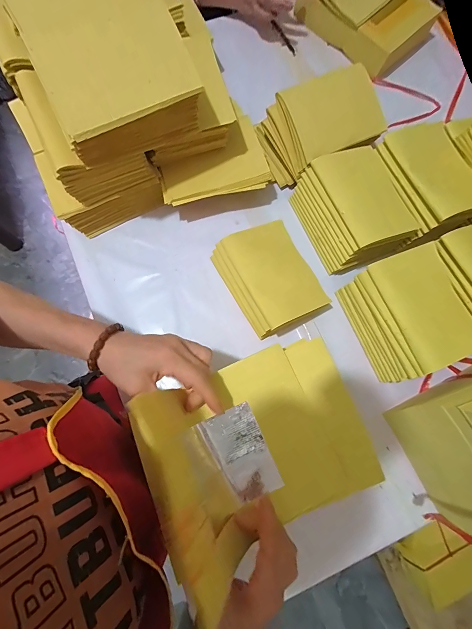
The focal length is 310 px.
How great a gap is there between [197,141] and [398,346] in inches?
16.16

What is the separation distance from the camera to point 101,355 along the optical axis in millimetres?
294

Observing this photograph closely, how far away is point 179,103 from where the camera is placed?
361 mm

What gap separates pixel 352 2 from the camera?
614mm

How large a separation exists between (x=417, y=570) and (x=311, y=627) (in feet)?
1.605

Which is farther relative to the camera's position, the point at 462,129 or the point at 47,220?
the point at 47,220

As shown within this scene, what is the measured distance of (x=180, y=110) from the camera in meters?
0.375

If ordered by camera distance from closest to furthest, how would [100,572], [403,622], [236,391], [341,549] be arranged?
[100,572]
[236,391]
[341,549]
[403,622]

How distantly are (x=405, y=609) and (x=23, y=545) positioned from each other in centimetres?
150.4

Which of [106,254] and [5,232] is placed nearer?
[106,254]

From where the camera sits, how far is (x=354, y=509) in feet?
1.534

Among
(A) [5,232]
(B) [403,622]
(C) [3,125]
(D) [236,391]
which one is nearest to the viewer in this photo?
(D) [236,391]

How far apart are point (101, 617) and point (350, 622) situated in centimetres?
147.1

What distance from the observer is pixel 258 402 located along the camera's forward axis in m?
0.339

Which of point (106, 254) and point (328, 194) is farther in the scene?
point (106, 254)

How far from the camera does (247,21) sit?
0.682 metres

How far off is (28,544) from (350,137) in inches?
23.94

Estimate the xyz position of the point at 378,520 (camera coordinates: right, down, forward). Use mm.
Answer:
(203, 293, 462)

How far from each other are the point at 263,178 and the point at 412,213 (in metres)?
0.231

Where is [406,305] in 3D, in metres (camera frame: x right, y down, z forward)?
(0.233, -0.013, 0.440)

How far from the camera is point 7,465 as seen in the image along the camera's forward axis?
0.178 m

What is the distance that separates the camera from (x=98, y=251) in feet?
1.706

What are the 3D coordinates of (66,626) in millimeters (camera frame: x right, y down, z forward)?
(-92, 168, 170)
